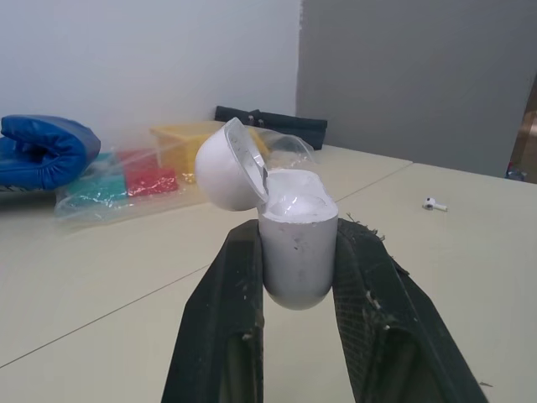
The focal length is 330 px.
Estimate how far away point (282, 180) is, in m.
0.088
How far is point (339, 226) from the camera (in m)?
0.084
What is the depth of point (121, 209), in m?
0.390
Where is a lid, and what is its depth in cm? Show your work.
Pixel: (230, 163)
Edges: (211, 136), (251, 207)
Apparent span = sqrt((251 - 211)**2 + (207 - 136)**2) = 81 px
Physical span ~ 2.0 cm
Distance from the camera = focal length * physical span / apparent span = 330 * 2.0 / 81 = 8.1 cm
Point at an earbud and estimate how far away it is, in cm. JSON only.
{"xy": [430, 203], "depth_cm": 43.1}
